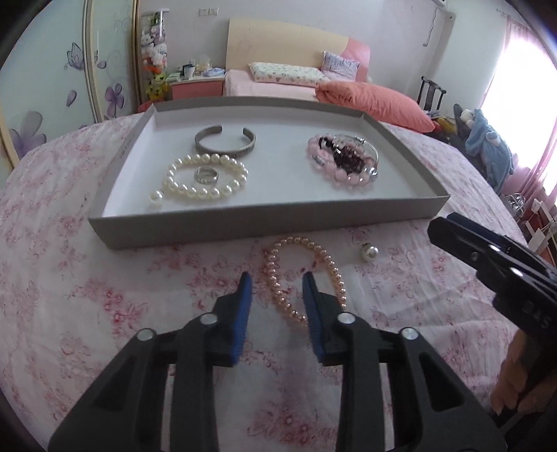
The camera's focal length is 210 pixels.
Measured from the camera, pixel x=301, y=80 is 1414mm away.
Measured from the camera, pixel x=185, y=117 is 238mm away.
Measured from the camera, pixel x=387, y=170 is 242mm away.
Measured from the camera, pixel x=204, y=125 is 240mm away.
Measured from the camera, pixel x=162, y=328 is 101mm away.
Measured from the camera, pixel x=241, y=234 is 143mm away.
